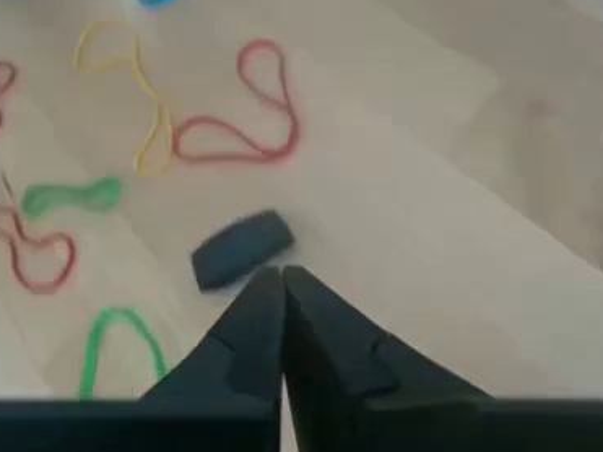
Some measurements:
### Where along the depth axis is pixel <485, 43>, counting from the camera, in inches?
Around 10.7 inches.

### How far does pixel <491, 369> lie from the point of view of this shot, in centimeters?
Its depth is about 22.6 centimeters.

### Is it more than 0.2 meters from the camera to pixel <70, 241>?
yes

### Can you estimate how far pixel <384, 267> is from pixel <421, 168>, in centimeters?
About 5.1 centimeters, straight-line.

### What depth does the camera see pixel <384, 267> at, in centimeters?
The camera is 25.1 centimeters from pixel <384, 267>.

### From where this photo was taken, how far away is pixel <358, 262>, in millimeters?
About 255 millimeters.

